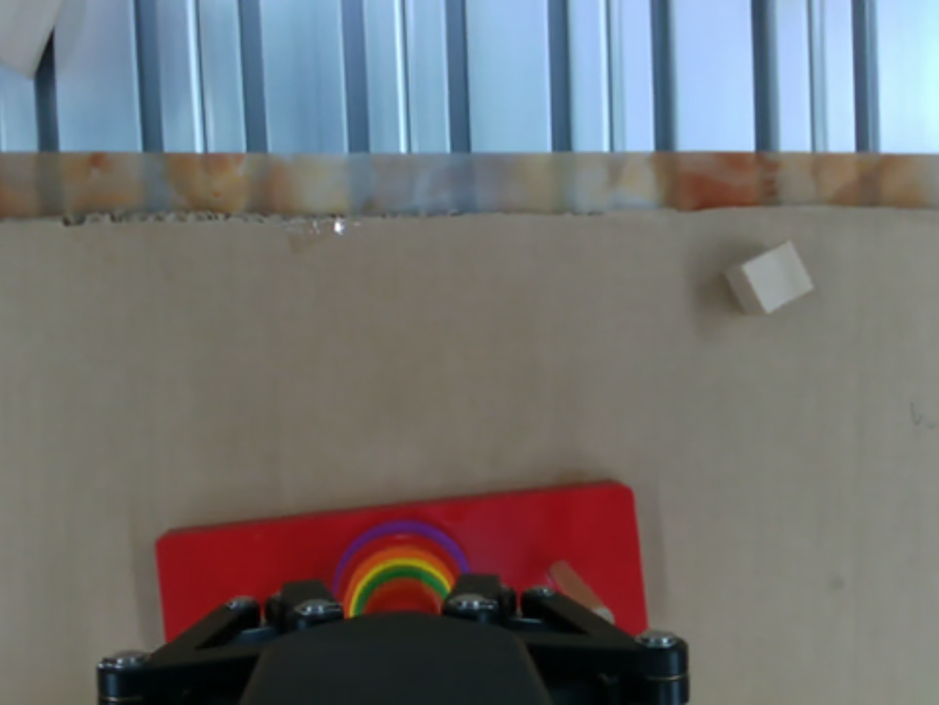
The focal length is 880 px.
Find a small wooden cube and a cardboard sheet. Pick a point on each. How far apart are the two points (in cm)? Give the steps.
Small wooden cube: at (771, 282), depth: about 32.5 cm
Cardboard sheet: at (59, 390), depth: about 34.2 cm
Difference in the image plane: about 27.0 cm
Depth difference = 34.2 - 32.5 = 1.7 cm
Straight-line distance = sqrt(difference in the image plane^2 + depth difference^2) = sqrt(27.0^2 + 1.7^2) = 27.1 cm
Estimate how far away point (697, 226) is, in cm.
34.5
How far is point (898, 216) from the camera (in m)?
0.347
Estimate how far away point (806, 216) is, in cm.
34.6
